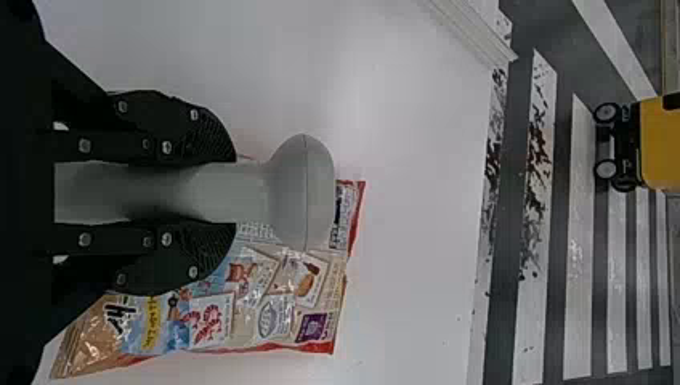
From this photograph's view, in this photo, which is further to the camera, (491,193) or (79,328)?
(491,193)

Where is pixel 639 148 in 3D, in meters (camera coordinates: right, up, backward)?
(2.459, 0.358, -2.892)

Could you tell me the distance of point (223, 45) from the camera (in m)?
0.312

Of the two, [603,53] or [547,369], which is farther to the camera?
[603,53]

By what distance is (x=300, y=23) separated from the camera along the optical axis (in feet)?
1.199

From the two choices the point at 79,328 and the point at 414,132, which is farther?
the point at 414,132

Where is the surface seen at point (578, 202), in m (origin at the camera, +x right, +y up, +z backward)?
(1.887, -0.097, -2.804)

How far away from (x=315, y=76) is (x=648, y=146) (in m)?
3.536

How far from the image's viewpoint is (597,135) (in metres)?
3.207

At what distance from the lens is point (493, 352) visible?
75.05 inches

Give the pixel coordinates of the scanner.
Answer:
(300,193)

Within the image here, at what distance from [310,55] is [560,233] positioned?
2.750m

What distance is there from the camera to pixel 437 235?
1.573ft

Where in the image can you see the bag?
[273, 302]

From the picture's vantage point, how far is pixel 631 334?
3.438 m

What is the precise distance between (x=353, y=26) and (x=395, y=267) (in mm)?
293

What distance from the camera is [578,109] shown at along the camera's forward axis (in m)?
2.937

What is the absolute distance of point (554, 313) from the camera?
7.874 feet

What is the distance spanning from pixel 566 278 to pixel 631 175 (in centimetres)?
114.1
